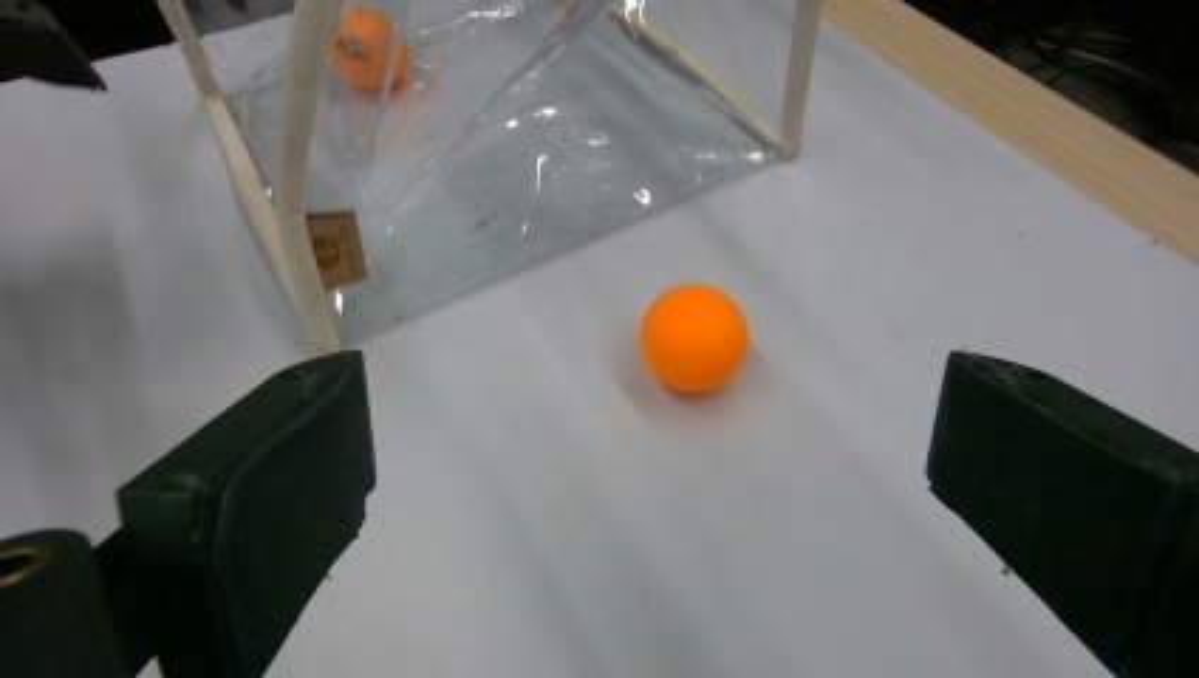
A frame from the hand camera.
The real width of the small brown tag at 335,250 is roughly 1.7 centimetres.
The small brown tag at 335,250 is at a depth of 23.0 centimetres.
